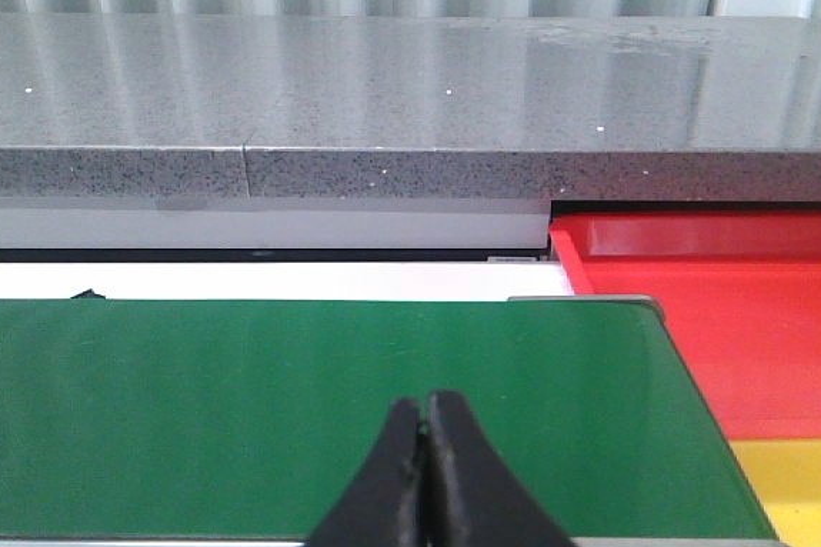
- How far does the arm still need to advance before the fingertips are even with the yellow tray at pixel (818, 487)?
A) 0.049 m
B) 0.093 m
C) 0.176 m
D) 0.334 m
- C) 0.176 m
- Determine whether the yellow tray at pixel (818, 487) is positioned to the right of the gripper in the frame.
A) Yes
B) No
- A) Yes
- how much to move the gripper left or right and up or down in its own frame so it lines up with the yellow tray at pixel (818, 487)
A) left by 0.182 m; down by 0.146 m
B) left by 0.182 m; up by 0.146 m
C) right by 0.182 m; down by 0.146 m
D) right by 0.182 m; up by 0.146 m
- C) right by 0.182 m; down by 0.146 m
